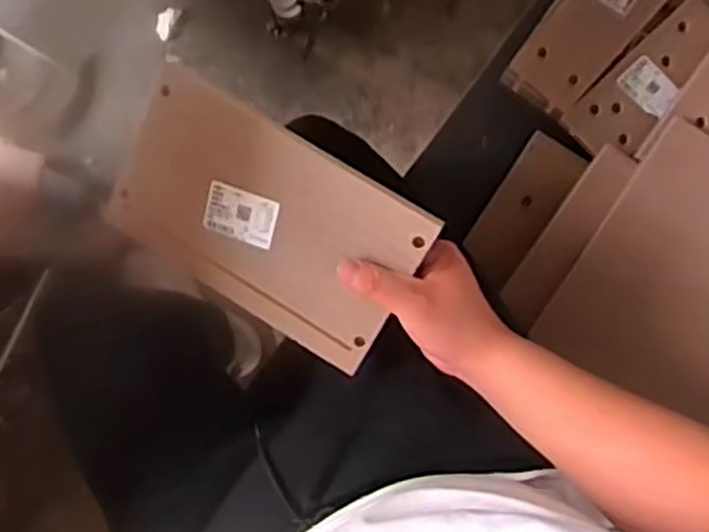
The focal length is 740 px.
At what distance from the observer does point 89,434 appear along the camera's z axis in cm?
65.9

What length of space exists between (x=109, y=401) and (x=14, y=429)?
759 millimetres

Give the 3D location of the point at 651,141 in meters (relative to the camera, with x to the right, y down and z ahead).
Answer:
(0.309, -0.130, 0.790)

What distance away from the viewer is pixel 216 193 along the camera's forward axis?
23.25 inches

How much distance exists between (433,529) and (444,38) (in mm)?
1003

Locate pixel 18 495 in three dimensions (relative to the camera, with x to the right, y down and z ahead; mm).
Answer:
(-611, 417, 1317)

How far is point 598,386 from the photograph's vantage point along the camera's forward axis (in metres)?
0.547

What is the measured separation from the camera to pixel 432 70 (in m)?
1.296

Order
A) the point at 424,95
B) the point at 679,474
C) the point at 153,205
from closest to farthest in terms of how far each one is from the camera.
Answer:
the point at 679,474, the point at 153,205, the point at 424,95

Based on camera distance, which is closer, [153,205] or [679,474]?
[679,474]

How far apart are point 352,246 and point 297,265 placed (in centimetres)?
5.2

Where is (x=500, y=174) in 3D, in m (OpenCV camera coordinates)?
(0.164, -0.102, 0.841)

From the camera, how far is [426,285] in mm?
559

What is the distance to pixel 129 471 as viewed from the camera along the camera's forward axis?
64.8 centimetres

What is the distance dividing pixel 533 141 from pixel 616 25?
149mm

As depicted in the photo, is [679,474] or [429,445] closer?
[679,474]

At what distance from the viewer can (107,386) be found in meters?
0.643

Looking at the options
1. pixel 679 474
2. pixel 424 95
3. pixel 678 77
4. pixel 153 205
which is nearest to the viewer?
pixel 679 474

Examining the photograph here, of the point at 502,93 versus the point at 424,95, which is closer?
the point at 502,93

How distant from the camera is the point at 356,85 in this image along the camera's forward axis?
129.6cm

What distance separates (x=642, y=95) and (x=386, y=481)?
1.622ft

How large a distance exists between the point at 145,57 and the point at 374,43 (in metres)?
0.399

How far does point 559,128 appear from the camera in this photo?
82.2 cm
